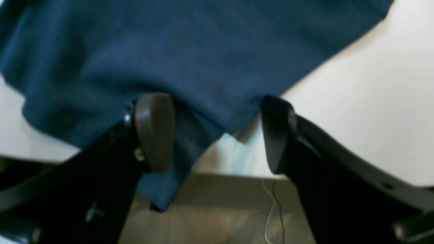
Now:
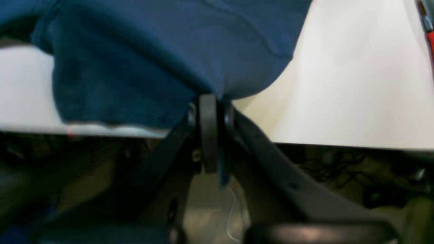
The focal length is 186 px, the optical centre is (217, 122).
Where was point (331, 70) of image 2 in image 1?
out of view
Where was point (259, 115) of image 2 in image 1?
[369, 151]
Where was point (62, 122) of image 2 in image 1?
moved
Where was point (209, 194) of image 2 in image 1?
[246, 195]
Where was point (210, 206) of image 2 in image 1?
[247, 208]
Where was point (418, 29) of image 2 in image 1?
out of view
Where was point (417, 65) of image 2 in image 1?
out of view
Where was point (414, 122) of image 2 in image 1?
out of view
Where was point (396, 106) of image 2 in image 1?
out of view
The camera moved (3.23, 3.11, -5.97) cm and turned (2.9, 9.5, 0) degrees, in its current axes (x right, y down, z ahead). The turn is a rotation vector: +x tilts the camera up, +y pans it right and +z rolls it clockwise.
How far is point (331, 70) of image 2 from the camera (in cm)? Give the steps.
Match in image 1: out of view, so can't triangulate
Estimated depth ~ 19.9 cm
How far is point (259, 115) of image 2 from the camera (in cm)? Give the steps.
Match in image 1: (369, 151)
Lens distortion: small
Without the rotation = (369, 151) rotated by (-2.9, -9.5, 0) degrees = (324, 157)
Parallax in x = 324 - 259 = 65 px
Pixels from centre = 324 - 217 = 107 px
Depth = (focal length * move right - pixels from centre * move ahead) / parallax = (186 * 3.23 - 107 * (-5.97)) / 65 = (600.78 - (-638.79)) / 65 = 1239.57 / 65 = 19.1 cm
